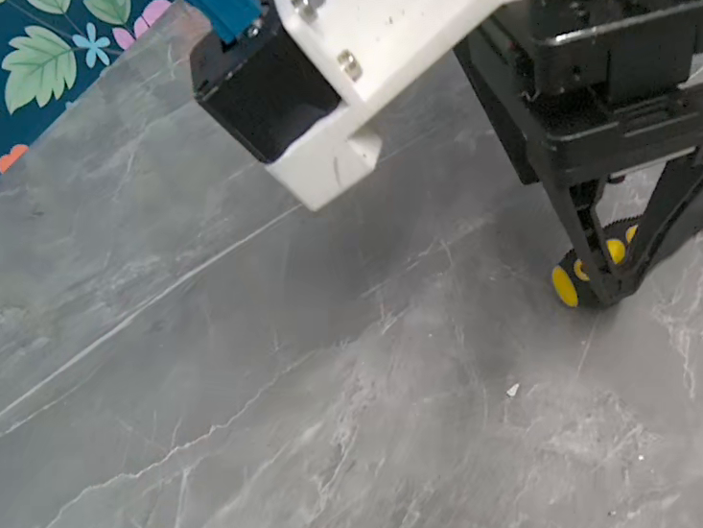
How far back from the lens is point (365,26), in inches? That's 7.3 inches.
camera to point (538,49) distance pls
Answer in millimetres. It's about 174 millimetres away.
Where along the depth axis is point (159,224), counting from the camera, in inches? Around 18.4 inches.
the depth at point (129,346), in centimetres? About 39.2 centimetres.
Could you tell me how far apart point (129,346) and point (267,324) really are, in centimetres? Best guess: 8.4 centimetres.
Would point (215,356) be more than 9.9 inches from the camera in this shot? yes
